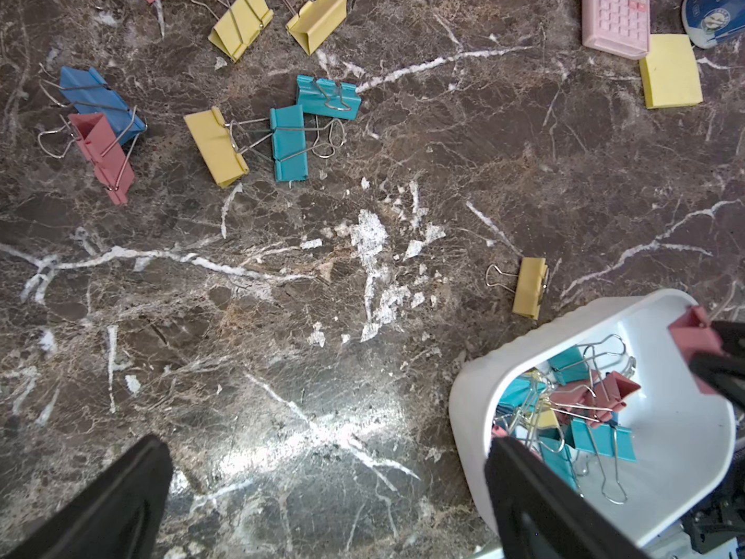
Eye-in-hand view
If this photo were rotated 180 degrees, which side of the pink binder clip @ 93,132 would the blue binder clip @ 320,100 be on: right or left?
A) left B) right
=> A
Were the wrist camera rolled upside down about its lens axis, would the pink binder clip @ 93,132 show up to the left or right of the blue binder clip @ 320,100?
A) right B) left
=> A
